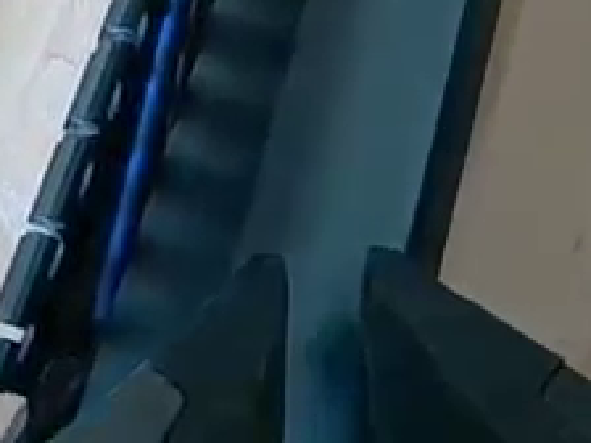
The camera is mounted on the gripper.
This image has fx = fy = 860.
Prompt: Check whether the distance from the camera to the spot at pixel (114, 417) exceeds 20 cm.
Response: no

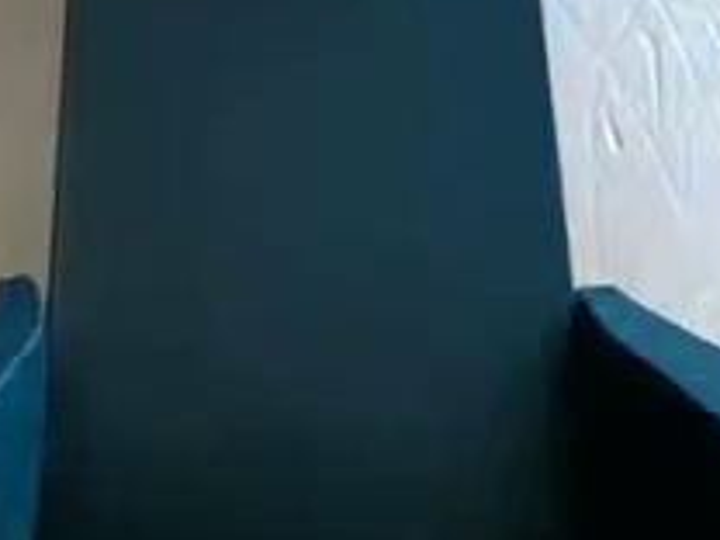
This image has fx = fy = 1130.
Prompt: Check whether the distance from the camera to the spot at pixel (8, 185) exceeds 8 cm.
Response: yes

